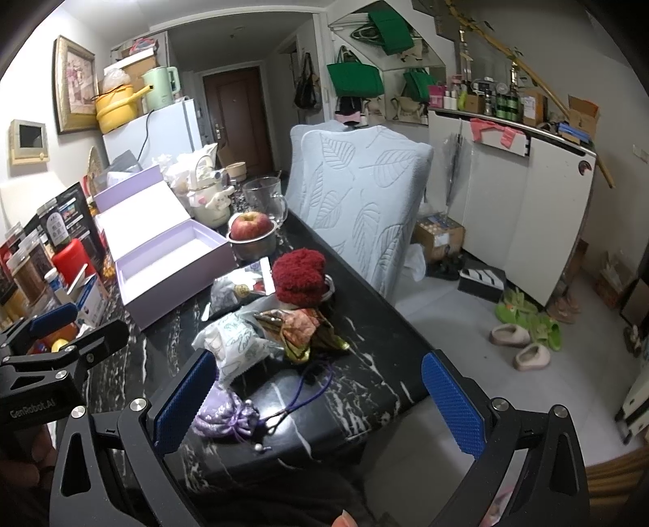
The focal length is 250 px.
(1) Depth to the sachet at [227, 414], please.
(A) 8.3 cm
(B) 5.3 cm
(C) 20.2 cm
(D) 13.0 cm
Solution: (C) 20.2 cm
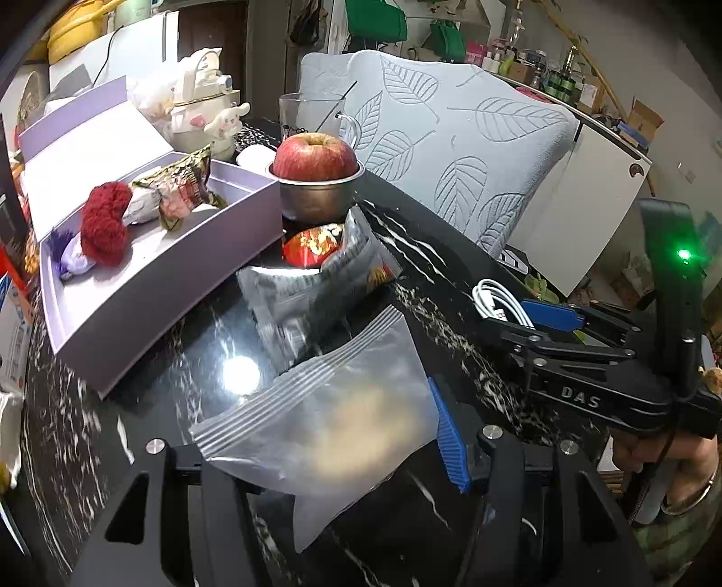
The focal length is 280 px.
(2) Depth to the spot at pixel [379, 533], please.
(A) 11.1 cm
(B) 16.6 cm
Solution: (A) 11.1 cm
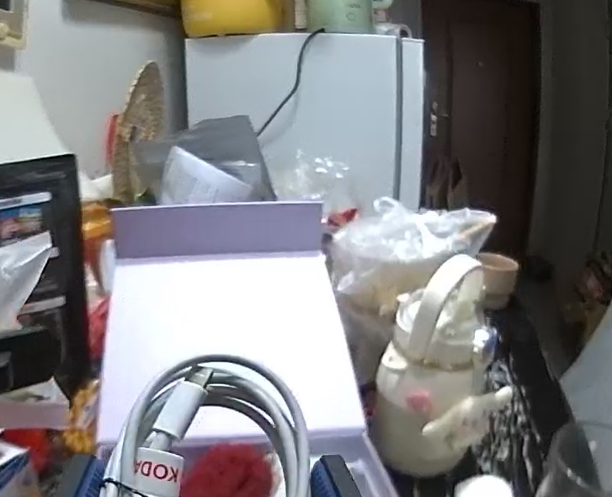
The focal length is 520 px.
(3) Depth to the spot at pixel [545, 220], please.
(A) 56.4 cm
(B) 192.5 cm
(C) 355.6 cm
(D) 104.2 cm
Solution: (C) 355.6 cm
